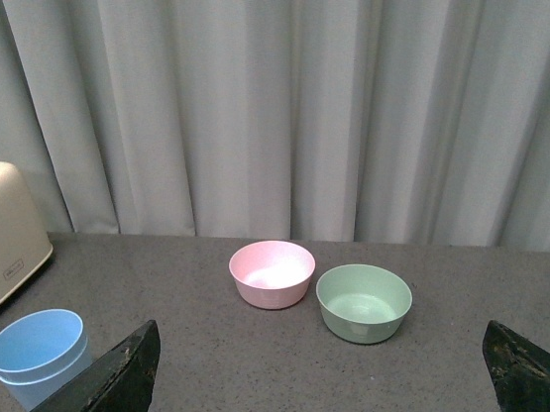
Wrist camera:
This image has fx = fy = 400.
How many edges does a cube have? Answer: Twelve edges
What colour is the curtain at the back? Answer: The curtain is light grey.
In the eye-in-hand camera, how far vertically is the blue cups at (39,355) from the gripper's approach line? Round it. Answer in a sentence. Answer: You need 22 cm down.
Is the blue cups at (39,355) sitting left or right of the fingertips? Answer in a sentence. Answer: That's left.
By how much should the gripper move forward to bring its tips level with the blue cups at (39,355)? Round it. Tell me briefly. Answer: The blue cups at (39,355): 20 cm.
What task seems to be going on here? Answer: The gripper seems to be getting ready to move or stack the containers on the table.
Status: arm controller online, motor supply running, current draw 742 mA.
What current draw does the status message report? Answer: 742 mA
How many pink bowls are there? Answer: There is one pink bowl.
